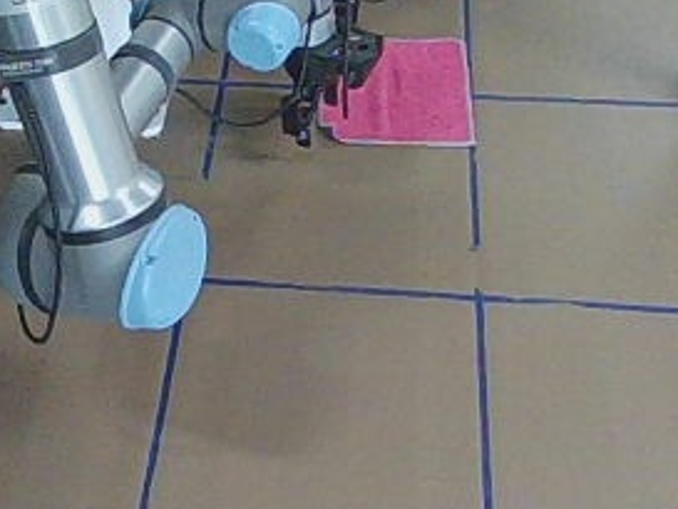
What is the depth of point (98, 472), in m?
1.087
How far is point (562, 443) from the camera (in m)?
1.112
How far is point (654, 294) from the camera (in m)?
1.241
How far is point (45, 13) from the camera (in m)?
0.694
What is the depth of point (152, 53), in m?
1.056
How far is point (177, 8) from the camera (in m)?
1.099
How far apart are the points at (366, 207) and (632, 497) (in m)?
0.536
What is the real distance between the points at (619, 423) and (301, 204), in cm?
53.0
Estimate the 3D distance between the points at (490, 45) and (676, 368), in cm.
65.2
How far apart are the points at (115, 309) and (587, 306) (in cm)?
67.5
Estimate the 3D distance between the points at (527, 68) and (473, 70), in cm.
8.9
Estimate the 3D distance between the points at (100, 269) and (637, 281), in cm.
77.1
